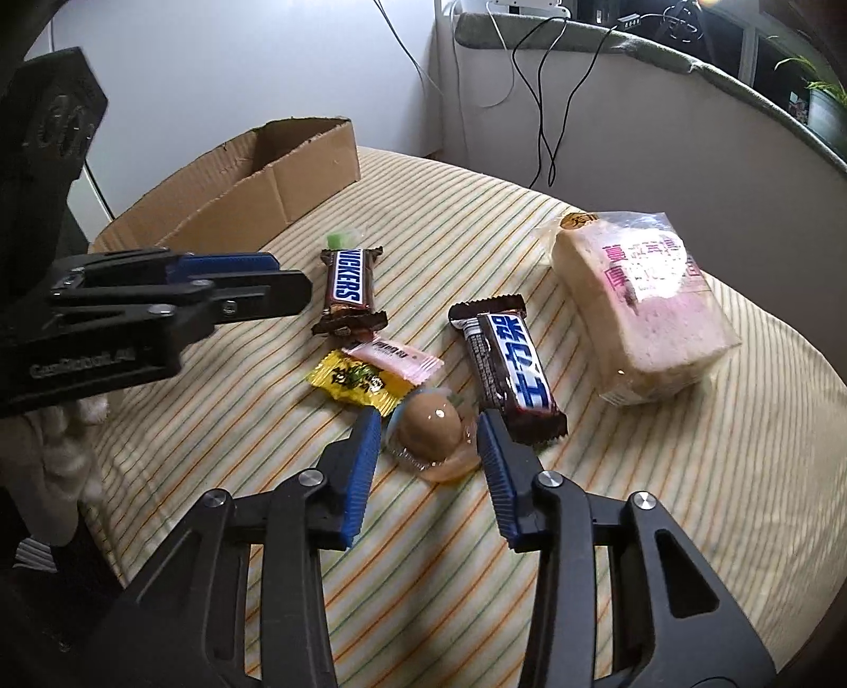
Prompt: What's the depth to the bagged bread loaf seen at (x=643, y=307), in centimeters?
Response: I'd estimate 13.4 cm.

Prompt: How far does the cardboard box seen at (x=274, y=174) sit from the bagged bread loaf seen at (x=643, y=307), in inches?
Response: Estimated: 10.0 in.

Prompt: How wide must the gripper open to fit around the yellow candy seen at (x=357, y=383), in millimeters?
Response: My estimate is 22 mm.

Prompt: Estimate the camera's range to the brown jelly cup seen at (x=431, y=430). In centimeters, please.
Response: Roughly 12.9 cm from the viewpoint.

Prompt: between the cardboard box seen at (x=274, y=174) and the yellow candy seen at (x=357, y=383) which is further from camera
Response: Looks like the cardboard box.

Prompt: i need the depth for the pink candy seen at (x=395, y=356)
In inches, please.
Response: That's 6.0 in.

